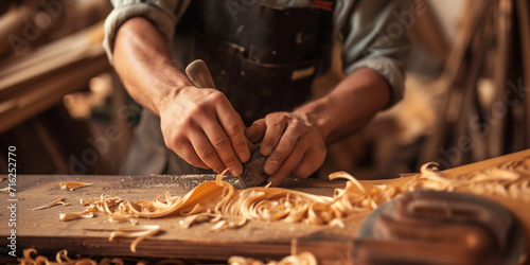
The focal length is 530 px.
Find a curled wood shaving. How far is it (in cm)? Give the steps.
Position in the image: (136, 233)
Edges: (108, 239), (159, 229)
Size in the image = sqrt((159 - 108)^2 + (239 - 229)^2) = 52 px
Real size ≈ 6.0 cm
Depth = focal length * real size / size in the image = 530 * 6.0 / 52 = 61.2 cm
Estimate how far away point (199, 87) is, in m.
0.714
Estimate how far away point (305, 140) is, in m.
0.748
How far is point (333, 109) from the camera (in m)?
0.860
